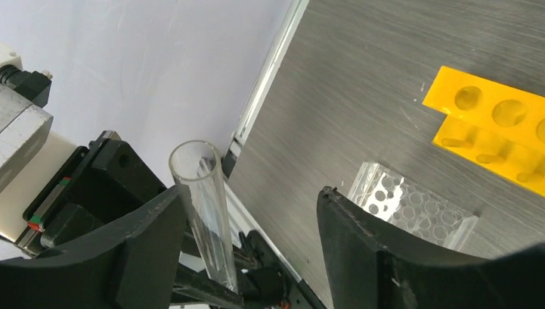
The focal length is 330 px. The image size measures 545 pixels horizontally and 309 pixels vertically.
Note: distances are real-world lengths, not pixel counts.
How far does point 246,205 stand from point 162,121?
0.226m

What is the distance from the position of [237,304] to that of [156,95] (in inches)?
17.91

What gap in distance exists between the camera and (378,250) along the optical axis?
0.076 metres

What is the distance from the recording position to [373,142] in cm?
44.8

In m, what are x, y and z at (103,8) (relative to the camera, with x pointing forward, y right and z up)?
(0.445, -0.239, 0.206)

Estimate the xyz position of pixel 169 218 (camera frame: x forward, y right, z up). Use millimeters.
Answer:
(116, -37, -23)

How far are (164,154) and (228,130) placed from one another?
0.487ft

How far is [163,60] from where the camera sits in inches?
21.30

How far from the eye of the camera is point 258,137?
61.1 centimetres

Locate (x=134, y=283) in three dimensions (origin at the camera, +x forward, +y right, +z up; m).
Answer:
(0.084, -0.036, -0.034)

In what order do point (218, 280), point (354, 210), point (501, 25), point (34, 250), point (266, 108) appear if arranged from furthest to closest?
1. point (266, 108)
2. point (501, 25)
3. point (218, 280)
4. point (34, 250)
5. point (354, 210)

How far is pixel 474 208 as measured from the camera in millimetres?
364

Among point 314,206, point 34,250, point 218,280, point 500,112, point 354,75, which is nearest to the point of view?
point 34,250

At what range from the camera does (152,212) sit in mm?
103

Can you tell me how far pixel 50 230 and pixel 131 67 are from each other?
42.2 cm

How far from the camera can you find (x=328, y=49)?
504mm

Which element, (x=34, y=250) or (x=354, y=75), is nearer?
(x=34, y=250)

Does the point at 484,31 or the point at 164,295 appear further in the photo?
the point at 484,31

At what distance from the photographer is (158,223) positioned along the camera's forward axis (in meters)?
0.103

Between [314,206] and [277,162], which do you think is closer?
[314,206]

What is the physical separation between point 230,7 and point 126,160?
445 mm

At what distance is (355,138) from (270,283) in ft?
0.855

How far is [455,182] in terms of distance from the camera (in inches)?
14.83
